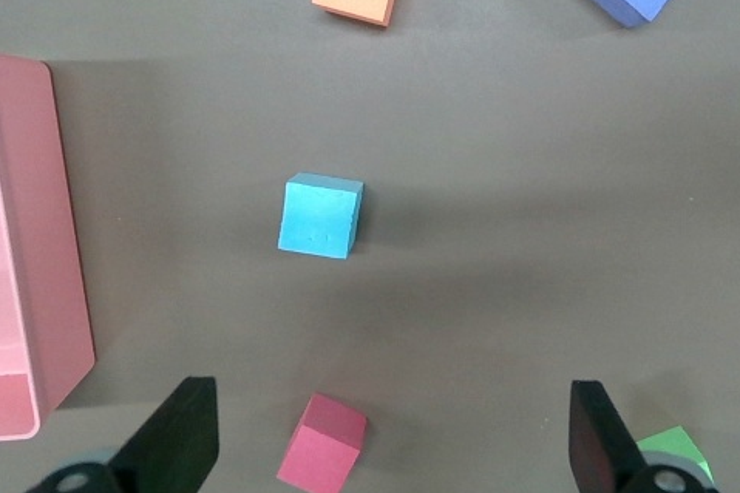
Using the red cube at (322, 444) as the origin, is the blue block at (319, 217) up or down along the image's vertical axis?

up

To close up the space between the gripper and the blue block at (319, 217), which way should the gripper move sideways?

left

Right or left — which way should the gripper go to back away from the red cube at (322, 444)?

right

